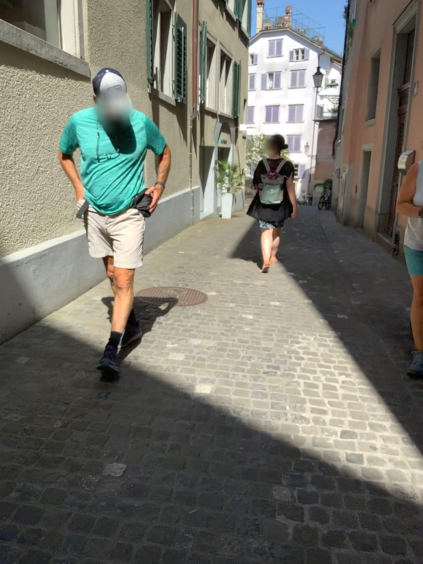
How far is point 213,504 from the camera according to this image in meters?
1.84

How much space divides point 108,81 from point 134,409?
1808mm

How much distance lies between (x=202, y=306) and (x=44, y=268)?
139 centimetres

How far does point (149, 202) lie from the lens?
3.01 metres

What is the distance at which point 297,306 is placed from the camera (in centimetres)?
436

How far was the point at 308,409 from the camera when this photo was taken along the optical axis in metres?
2.59

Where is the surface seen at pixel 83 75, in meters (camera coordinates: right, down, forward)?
(-1.17, -1.86, 4.27)

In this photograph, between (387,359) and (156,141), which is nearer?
(156,141)

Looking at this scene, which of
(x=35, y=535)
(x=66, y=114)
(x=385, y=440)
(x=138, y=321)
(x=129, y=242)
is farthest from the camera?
(x=66, y=114)

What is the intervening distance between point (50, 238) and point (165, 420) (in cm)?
208

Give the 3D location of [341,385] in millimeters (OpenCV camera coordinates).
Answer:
(792, 645, 2891)

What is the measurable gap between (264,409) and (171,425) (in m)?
0.53

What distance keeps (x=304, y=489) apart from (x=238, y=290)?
291 centimetres

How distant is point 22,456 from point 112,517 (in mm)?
567

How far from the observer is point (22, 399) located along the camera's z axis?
2.52 m

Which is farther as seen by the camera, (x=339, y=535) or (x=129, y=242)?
(x=129, y=242)

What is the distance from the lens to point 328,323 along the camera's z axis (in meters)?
3.95

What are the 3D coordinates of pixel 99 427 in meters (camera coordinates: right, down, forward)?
(-0.55, 0.72, 2.31)

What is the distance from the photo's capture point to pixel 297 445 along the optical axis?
7.42 ft

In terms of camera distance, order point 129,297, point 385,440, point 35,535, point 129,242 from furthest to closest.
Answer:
1. point 129,297
2. point 129,242
3. point 385,440
4. point 35,535

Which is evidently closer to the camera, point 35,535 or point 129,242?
point 35,535

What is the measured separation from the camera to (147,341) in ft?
11.2

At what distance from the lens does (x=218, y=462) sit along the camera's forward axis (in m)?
2.10
